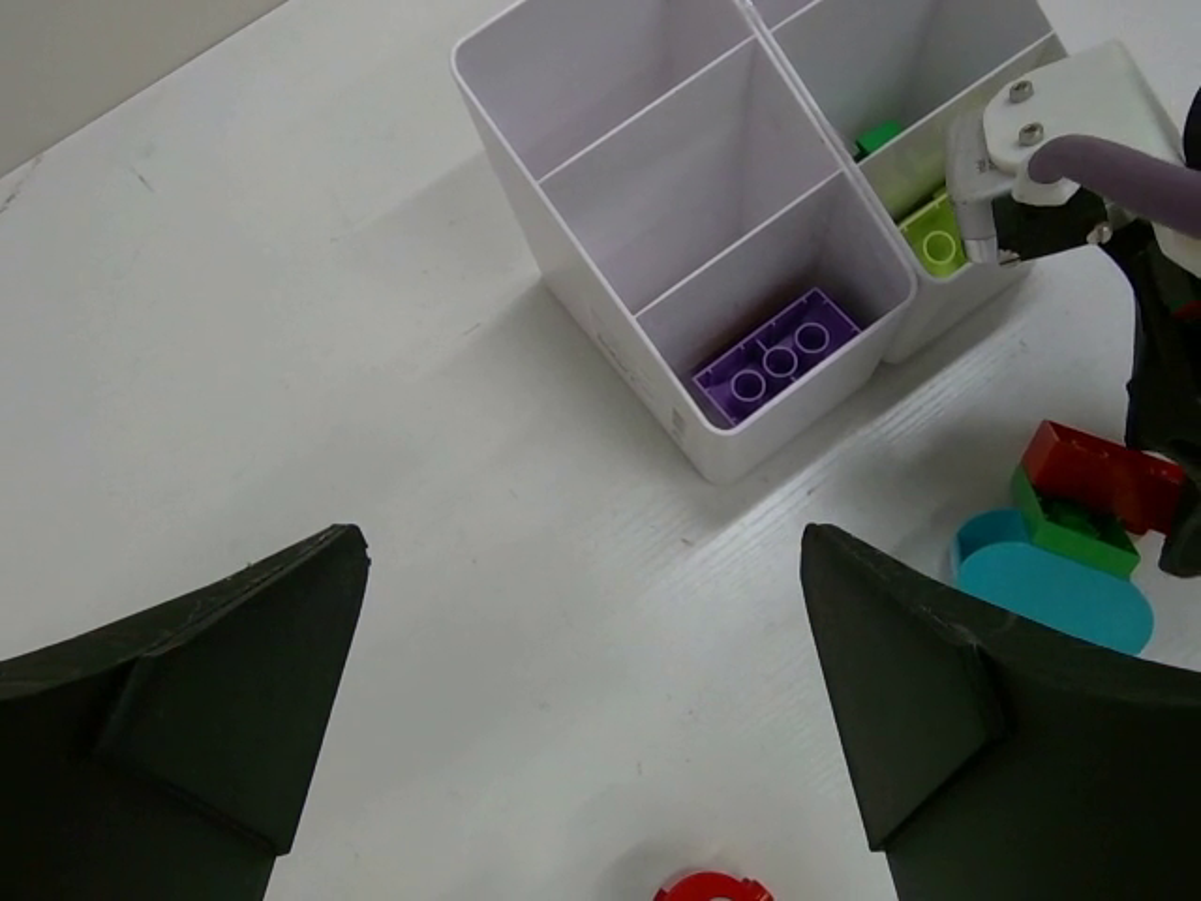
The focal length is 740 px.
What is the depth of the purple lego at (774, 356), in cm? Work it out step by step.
True size ≈ 6.2 cm
Endpoints: (713, 402), (840, 309)
Apparent size = sqrt((840 - 713)^2 + (402 - 309)^2) = 157 px
Depth = focal length * true size / apparent size = 740 * 6.2 / 157 = 29.2 cm
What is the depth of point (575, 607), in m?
0.310
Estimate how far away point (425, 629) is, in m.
0.315
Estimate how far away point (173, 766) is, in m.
0.086
